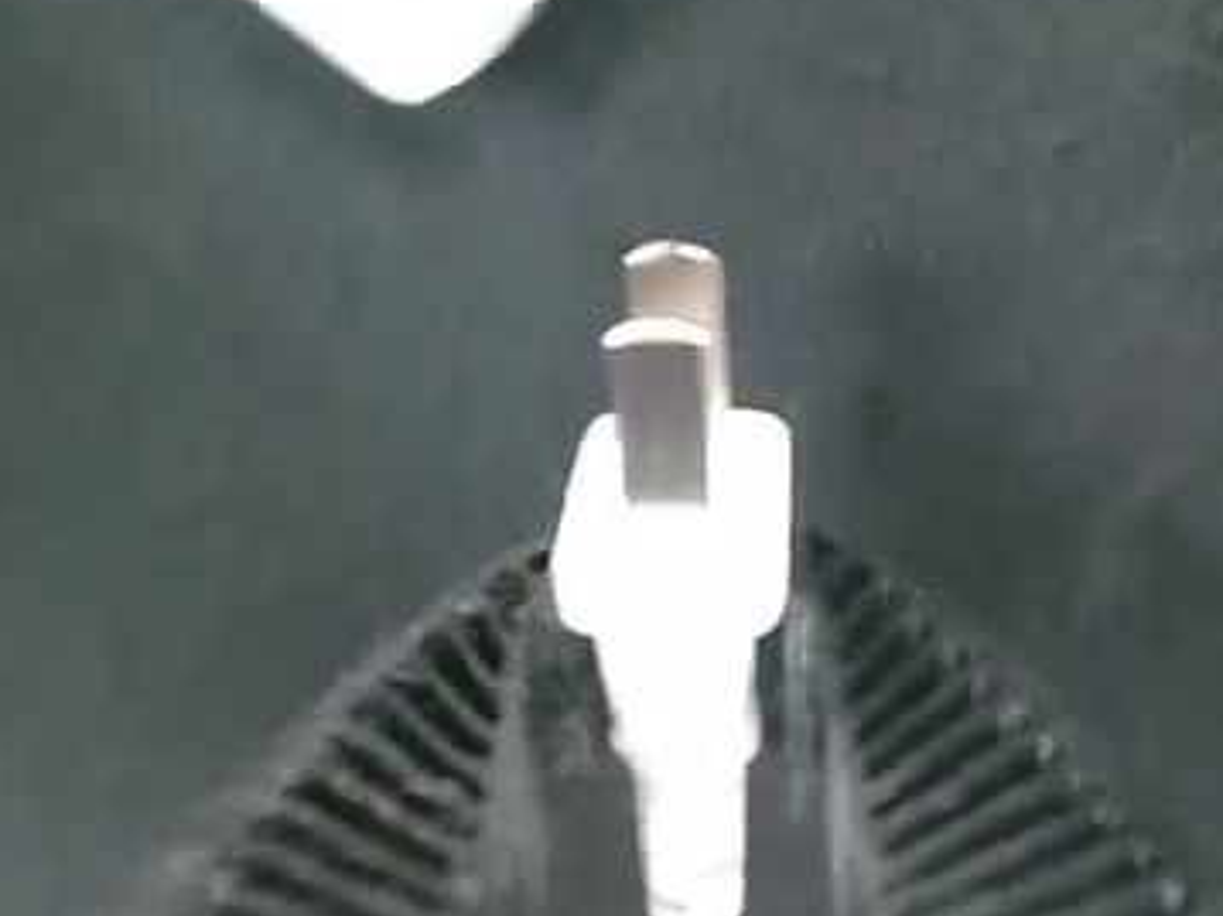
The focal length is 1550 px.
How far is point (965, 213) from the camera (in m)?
0.143
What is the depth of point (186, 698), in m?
0.161
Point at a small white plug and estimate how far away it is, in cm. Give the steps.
Location: (674, 538)
Edge pixels: (555, 584), (787, 599)
Span in pixels = √((787 - 555)² + (599 - 584)²) = 232 px
True span ≈ 1.8 cm
Distance = focal length × true span / span in pixels = 1550 × 1.8 / 232 = 12.0 cm
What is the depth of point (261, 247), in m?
0.143
